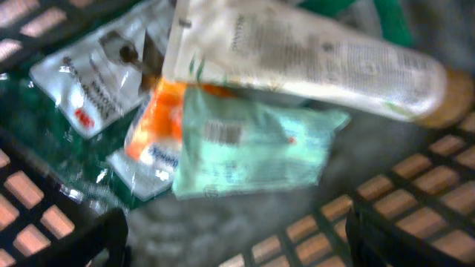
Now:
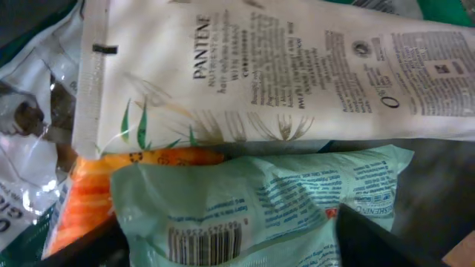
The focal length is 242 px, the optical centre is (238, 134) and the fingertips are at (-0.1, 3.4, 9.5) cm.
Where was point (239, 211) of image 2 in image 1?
[242, 123]
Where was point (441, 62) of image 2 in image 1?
[370, 64]
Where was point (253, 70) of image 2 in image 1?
[263, 50]
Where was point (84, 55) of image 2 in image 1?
[174, 25]
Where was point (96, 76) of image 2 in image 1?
[178, 37]
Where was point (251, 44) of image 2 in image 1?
[265, 36]
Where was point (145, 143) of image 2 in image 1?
[200, 79]
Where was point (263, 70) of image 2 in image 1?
[268, 50]
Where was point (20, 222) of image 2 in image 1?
[114, 115]
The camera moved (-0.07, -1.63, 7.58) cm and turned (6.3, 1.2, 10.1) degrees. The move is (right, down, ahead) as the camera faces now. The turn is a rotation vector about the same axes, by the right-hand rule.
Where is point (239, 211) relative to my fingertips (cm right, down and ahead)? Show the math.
In image 1: (242, 123)
Lens distortion: small
Without the rotation = (242, 123) rotated by (-6.3, -1.2, -10.1) degrees = (237, 149)
Shift in y = 149 - 211 = -62 px
Pixels from centre = 149 - 134 = 15 px
Depth = (focal length * move down - pixels from centre * move ahead) / shift = (242 * (-1.63) - 15 * 7.58) / (-62) = (-394.46 - 113.7) / (-62) = -508.16 / (-62) = 8.2 cm
Right of the camera = (x - centre x) * depth / focal length = (239 - 238) * 8.2 / 242 = 0.0 cm
Down from the camera = (y - centre y) * depth / focal length = (211 - 134) * 8.2 / 242 = 2.6 cm
Offset = (right, down, depth) - fingertips = (0.0, 2.6, 8.2) - (-0.1, 3.4, 9.5) = (0.1, -0.8, -1.3) cm
Would the fingertips close on that exact spot? maybe
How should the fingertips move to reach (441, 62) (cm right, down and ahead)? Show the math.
In image 1: (370, 64)
Lens distortion: small
Without the rotation = (370, 64) rotated by (-6.3, -1.2, -10.1) degrees = (348, 72)
Shift in x = 348 - 441 = -93 px
Pixels from centre = 348 - 238 = 110 px
Depth = (focal length * move right - pixels from centre * move ahead) / shift = (242 * (-0.07) - 110 * 7.58) / (-93) = (-16.94 - 833.8) / (-93) = -850.74 / (-93) = 9.1 cm
Right of the camera = (x - centre x) * depth / focal length = (441 - 238) * 9.1 / 242 = 7.6 cm
Down from the camera = (y - centre y) * depth / focal length = (62 - 134) * 9.1 / 242 = -2.7 cm
Offset = (right, down, depth) - fingertips = (7.6, -2.7, 9.1) - (-0.1, 3.4, 9.5) = (7.7, -6.1, -0.4) cm
Would the fingertips close on that exact spot? no
